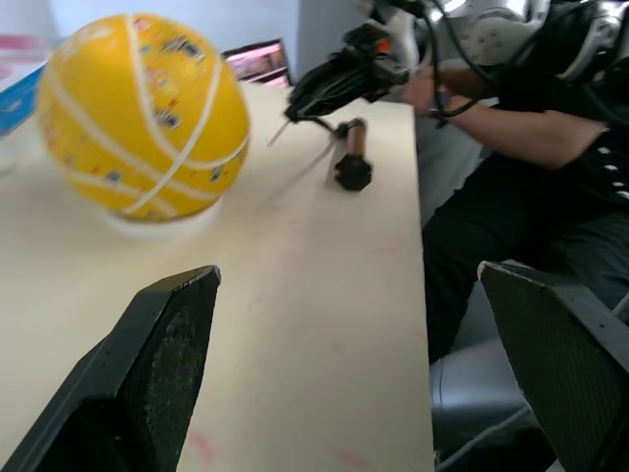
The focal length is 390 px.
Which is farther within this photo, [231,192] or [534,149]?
[534,149]

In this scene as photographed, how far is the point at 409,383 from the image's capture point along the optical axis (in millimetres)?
240

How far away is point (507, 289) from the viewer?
91 mm

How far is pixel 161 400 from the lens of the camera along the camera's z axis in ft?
0.218

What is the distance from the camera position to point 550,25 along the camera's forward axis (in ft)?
1.080

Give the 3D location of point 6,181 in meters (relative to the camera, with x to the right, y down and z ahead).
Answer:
(-0.301, -0.051, 0.370)

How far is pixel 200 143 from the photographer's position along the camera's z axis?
0.287 metres

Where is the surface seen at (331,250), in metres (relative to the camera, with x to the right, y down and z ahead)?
(0.013, 0.014, 0.343)

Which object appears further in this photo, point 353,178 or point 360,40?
point 353,178

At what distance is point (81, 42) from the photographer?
25.1cm

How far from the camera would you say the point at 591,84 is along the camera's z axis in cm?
35.4

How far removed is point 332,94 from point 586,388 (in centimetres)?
30.7

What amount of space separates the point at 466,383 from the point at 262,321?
246 mm

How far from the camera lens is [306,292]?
11.65 inches

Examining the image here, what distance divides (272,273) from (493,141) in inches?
26.52

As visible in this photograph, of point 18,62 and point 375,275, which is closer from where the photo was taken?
point 375,275

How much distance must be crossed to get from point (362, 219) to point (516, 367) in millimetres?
306
